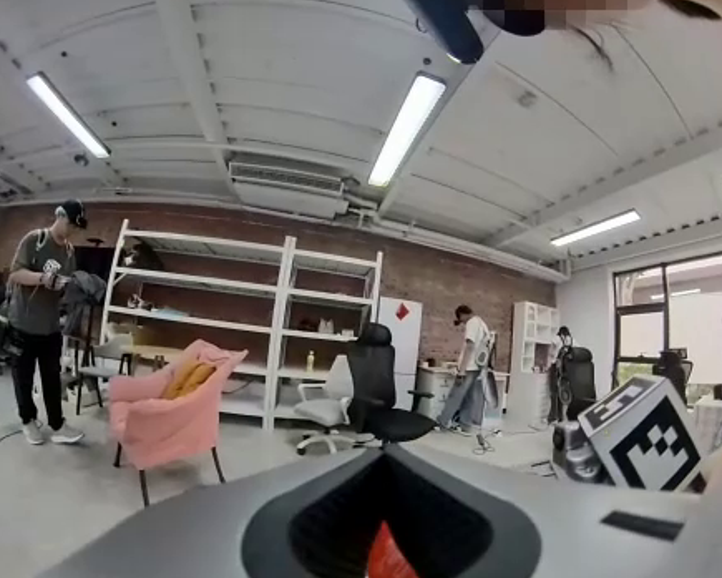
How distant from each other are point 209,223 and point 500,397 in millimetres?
3987

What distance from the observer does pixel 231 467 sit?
1245 millimetres

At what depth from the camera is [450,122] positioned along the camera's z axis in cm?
173.9

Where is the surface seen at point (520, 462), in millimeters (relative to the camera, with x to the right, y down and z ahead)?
(1309, 1389, 1500)

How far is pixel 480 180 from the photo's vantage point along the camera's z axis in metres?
2.33

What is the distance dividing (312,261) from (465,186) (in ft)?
5.91

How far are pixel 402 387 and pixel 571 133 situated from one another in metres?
2.73

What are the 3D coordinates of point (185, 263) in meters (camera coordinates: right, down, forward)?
(-2.022, -0.344, 2.568)

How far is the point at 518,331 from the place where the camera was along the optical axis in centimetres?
299.6

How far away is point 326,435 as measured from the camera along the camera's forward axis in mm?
1715

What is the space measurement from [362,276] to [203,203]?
211.7cm

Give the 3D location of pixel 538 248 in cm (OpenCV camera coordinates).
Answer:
(265.1, -68.1, 326.6)

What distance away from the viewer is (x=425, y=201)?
2.90 meters

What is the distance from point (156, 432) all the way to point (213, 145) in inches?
85.94

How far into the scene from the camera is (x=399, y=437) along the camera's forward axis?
127.4 cm

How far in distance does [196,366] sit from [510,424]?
3232mm

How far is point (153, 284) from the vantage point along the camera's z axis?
241.4 cm

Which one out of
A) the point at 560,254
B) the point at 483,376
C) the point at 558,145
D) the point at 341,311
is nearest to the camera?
the point at 558,145

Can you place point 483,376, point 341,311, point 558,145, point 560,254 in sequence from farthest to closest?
point 560,254
point 341,311
point 483,376
point 558,145

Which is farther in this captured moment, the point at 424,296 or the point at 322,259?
the point at 424,296

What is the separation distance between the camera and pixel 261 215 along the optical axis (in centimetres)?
289.4

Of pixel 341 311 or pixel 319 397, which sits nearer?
pixel 319 397
